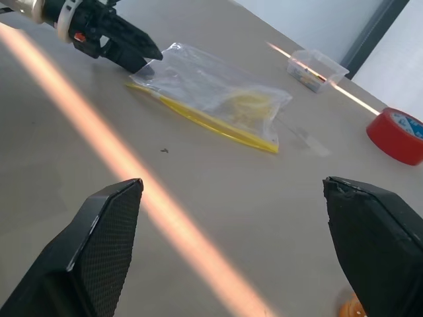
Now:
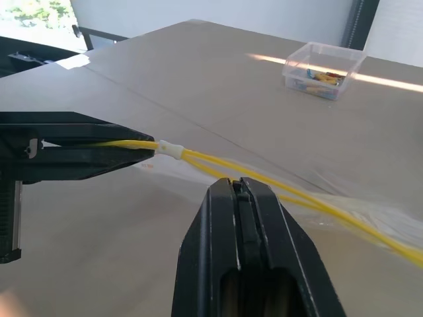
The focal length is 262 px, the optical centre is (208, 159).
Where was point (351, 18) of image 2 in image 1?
[350, 51]
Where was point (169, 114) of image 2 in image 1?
[201, 53]
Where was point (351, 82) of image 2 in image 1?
[328, 86]
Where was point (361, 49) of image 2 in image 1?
[349, 78]
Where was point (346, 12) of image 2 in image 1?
[349, 46]
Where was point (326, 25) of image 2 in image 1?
[331, 50]
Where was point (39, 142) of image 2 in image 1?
moved
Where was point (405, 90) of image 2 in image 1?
[363, 107]
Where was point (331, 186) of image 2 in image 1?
[294, 129]
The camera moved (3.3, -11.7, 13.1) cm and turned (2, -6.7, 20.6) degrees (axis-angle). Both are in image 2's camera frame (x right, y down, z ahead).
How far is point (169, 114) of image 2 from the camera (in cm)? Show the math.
In image 1: (201, 53)
Lens distortion: small
With the camera's turn undone = (201, 53) rotated by (-2, 6.7, -20.6) degrees = (196, 67)
Shift in y = 67 - 114 = -47 px
Pixels from centre = 67 - 159 = -92 px
Depth = (focal length * move down - pixels from centre * move ahead) / shift = (262 * (-11.7) - (-92) * 13.1) / (-47) = (-3065.4 - (-1205.2)) / (-47) = -1860.2 / (-47) = 39.6 cm
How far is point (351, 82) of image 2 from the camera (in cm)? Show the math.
In image 1: (328, 86)
Lens distortion: small
With the camera's turn undone = (328, 86) rotated by (-2, 6.7, -20.6) degrees = (331, 47)
Shift in y = 47 - 82 = -35 px
Pixels from centre = 47 - 159 = -112 px
Depth = (focal length * move down - pixels from centre * move ahead) / shift = (262 * (-11.7) - (-112) * 13.1) / (-35) = (-3065.4 - (-1467.2)) / (-35) = -1598.2 / (-35) = 45.7 cm
